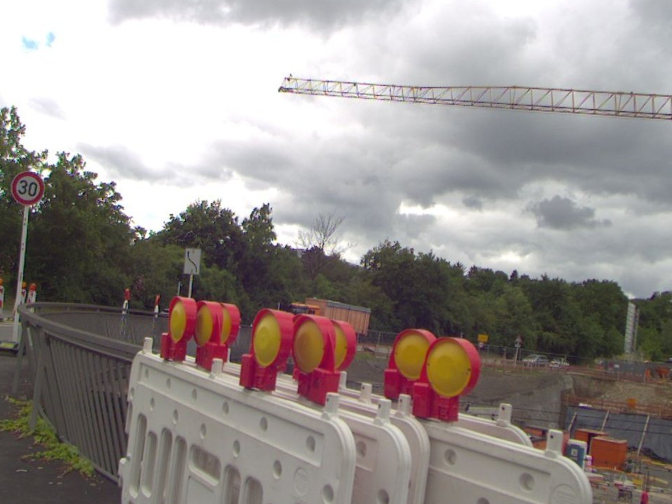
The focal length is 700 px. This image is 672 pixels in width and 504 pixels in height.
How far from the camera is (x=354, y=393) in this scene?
336 cm

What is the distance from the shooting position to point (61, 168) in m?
40.5

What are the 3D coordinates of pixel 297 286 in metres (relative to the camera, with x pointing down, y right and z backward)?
(3.31, -3.93, -69.68)

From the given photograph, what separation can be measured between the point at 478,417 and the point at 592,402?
73.1 m

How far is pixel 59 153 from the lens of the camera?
4410 cm

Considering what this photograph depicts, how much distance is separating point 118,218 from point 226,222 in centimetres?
1343

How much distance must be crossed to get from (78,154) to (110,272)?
301 inches

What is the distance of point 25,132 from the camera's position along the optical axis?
39102 millimetres

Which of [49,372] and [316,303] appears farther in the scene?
[316,303]

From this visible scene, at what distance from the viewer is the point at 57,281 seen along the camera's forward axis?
4090 centimetres

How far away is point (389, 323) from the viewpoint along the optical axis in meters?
76.9

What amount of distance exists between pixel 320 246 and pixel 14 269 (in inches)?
1534

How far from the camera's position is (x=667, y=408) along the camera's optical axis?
219 feet

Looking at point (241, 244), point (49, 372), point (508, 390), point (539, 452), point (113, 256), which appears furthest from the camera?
point (241, 244)

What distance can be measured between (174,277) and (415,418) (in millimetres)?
22119

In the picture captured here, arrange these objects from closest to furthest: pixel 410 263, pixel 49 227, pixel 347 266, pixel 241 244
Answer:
pixel 49 227 → pixel 241 244 → pixel 347 266 → pixel 410 263

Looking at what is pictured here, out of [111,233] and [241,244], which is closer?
[111,233]

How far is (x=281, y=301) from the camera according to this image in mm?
62687

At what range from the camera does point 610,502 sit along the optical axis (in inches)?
1594

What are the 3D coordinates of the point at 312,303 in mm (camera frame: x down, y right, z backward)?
(4388, -2116, -61358)

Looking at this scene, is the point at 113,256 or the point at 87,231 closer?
the point at 87,231

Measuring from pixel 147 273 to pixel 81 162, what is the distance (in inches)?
328

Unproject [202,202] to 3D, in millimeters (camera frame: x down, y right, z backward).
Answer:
(-4344, -12335, -64075)
